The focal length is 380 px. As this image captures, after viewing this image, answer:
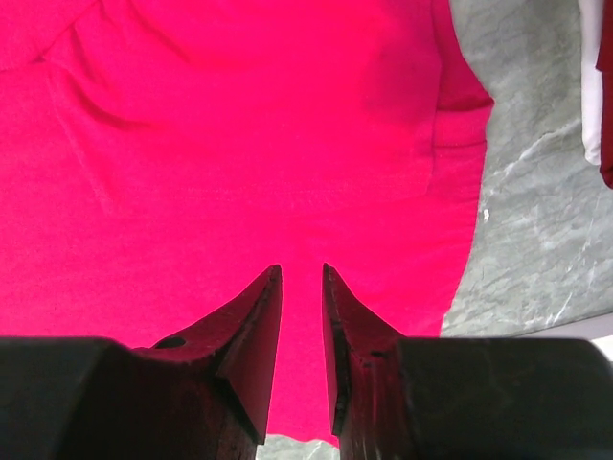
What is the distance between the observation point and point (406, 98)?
198mm

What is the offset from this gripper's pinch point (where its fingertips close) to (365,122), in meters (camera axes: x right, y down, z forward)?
(0.033, -0.076, 0.055)

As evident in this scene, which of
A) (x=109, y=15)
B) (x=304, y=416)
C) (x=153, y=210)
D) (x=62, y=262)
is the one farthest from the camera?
(x=304, y=416)

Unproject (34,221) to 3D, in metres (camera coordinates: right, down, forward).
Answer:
(-0.181, -0.004, 0.240)

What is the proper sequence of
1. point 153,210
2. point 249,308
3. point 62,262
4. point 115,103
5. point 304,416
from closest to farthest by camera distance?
1. point 249,308
2. point 115,103
3. point 153,210
4. point 62,262
5. point 304,416

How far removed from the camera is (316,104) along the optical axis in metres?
0.20

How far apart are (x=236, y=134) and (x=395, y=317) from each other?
0.17m

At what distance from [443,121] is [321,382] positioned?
0.23 metres

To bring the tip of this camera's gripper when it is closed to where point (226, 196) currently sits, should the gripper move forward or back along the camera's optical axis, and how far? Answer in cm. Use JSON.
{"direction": "forward", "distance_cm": 8.0}

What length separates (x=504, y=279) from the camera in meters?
0.27

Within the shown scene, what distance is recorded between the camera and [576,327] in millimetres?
281

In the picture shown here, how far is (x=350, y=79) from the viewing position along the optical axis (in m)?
0.19

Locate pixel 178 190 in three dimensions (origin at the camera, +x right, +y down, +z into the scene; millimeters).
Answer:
(-81, -23, 226)

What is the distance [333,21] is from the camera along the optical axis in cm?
18.1

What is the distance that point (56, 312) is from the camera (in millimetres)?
281

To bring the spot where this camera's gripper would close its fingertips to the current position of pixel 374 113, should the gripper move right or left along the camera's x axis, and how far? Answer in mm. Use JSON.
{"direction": "right", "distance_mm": 38}

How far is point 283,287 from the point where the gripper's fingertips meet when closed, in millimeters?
120

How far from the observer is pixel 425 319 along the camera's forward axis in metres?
0.28

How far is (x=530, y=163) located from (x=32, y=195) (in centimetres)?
30.4

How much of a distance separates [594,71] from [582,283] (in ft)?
0.49

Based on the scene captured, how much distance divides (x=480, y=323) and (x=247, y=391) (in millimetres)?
244

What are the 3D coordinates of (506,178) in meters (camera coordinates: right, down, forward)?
(0.117, -0.030, 0.228)

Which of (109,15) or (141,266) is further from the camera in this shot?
(141,266)

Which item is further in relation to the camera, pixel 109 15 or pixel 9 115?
pixel 9 115

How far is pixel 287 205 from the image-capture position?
0.762ft

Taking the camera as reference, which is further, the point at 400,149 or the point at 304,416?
the point at 304,416

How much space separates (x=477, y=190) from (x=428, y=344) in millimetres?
213
